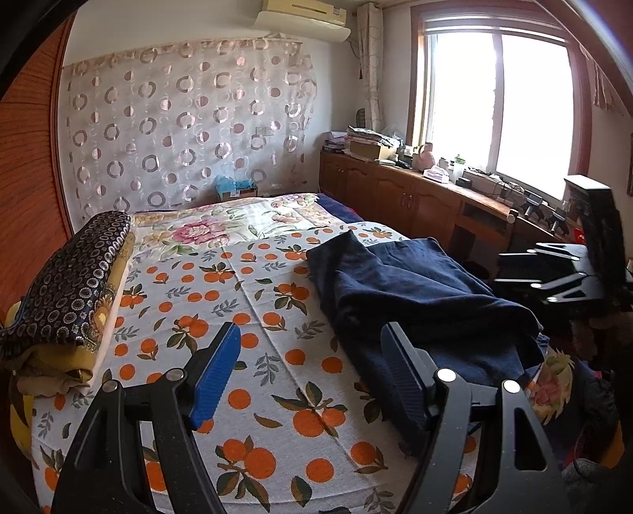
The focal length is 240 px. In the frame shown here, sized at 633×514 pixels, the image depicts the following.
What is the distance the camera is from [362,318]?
0.234m

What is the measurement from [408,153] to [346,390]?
203.0cm

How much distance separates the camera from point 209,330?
0.251m

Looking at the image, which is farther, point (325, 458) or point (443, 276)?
point (443, 276)

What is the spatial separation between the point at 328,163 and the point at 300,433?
2317 mm

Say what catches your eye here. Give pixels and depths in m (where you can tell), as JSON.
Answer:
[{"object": "dark navy garment", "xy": [415, 293]}, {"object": "wooden cabinet", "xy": [415, 198], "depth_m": 1.484}, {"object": "orange-print bedspread", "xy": [237, 316]}, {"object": "floral quilt", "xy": [222, 225], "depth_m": 1.103}]

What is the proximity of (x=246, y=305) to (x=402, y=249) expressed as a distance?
283mm

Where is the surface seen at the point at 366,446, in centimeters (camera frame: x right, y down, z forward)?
(4.6, 14.6, 15.3)

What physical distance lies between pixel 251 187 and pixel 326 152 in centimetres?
83.2

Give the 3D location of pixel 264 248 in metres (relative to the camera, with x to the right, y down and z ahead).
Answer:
(-0.079, -0.030, 0.416)

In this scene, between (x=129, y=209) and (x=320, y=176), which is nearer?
(x=129, y=209)

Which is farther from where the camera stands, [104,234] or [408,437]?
[104,234]

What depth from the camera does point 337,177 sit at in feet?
6.975

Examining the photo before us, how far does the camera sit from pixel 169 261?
359 millimetres

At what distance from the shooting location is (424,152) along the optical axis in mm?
1553

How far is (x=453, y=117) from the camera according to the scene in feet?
4.715

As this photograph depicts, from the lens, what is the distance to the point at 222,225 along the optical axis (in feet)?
3.654

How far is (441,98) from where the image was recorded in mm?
1449
